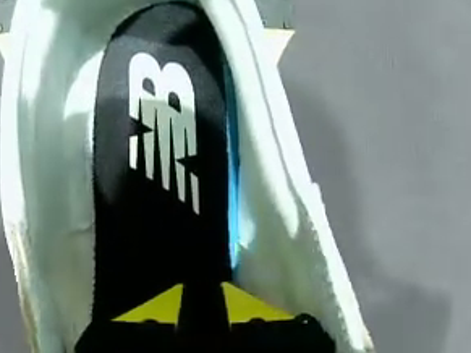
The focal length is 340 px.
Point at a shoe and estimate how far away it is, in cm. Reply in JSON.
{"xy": [154, 174], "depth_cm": 12.6}
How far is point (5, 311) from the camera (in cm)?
16.0
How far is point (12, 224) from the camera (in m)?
0.080
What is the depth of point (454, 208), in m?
0.186
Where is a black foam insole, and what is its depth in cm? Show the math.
Position in the image: (161, 136)
Edges: (94, 161), (227, 161)
Size in the image = 227 - 94 = 133 px
Real size ≈ 5.0 cm
Depth = focal length * real size / size in the image = 340 * 5.0 / 133 = 12.8 cm
